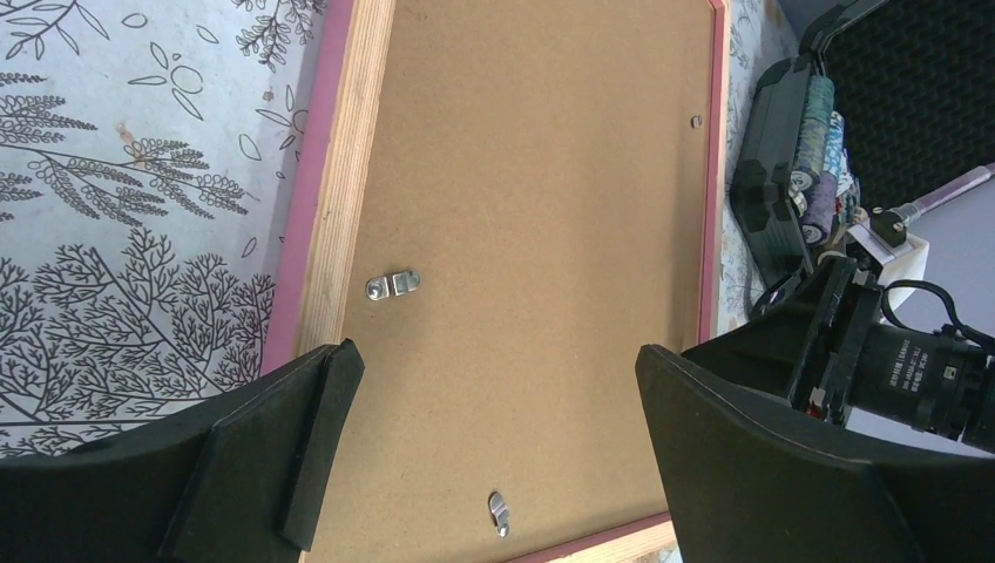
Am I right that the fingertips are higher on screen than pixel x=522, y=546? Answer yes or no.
Yes.
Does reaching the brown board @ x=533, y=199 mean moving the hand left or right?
Right.
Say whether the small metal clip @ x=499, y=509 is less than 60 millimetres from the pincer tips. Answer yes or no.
No.
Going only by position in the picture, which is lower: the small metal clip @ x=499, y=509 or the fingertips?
The small metal clip @ x=499, y=509.
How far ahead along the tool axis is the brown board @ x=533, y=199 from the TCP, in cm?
11.2 centimetres.
